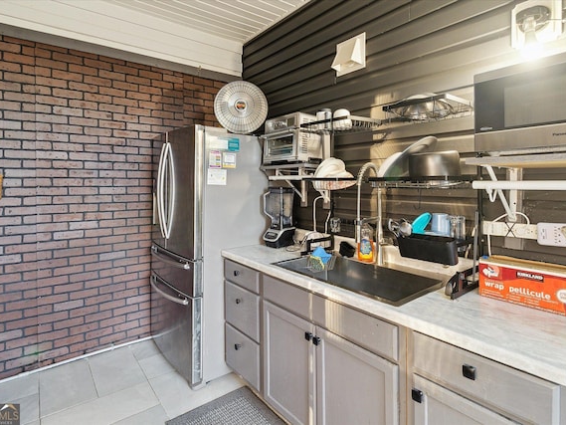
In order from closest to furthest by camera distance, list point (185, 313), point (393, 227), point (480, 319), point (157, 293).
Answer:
point (480, 319) < point (393, 227) < point (185, 313) < point (157, 293)

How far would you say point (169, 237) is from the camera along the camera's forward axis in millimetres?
2636

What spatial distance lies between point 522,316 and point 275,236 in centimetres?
169

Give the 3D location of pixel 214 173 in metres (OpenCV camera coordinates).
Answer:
(-0.52, -0.29, 2.42)

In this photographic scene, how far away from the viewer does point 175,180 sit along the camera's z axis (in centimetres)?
253

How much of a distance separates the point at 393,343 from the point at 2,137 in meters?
2.99

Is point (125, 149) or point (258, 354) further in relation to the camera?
point (125, 149)

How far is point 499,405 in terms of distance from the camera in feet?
3.47

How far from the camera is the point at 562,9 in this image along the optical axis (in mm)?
1470

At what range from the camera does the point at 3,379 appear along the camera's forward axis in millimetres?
2441

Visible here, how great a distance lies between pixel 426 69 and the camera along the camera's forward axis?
1.96 m

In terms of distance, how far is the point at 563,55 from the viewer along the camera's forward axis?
1143 mm

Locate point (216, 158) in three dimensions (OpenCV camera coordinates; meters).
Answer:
(-0.50, -0.40, 2.41)

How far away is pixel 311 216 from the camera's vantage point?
278 cm

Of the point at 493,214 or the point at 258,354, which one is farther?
the point at 258,354

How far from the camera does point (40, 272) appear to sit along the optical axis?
101 inches

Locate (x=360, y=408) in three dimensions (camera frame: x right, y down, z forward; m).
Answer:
(0.36, 0.90, 1.50)

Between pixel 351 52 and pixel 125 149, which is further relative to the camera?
pixel 125 149

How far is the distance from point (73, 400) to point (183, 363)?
2.53 feet

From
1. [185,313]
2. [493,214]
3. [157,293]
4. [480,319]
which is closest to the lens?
[480,319]

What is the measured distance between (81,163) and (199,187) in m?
1.22

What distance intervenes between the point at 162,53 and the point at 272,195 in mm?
1759

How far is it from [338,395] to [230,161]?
173 centimetres
